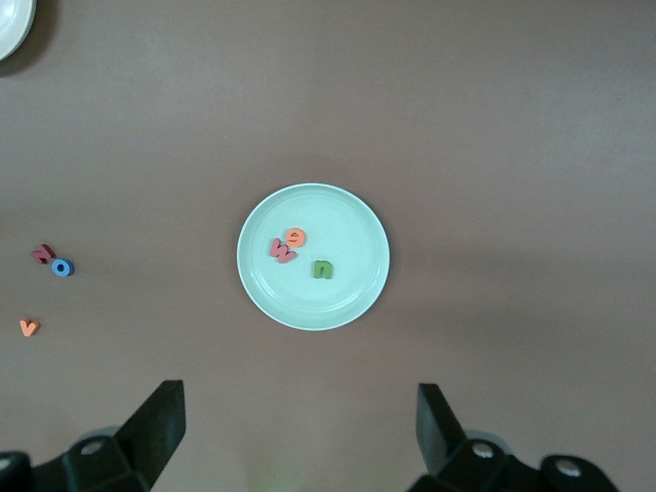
### Find the left/right offset of the green plate at [349, 297] relative to the tips of the gripper. Measure in meters.
right 0.040

### The green plate at [349, 297] — how far ahead of the fingertips along the approach axis in meters? Digits only.
0.379

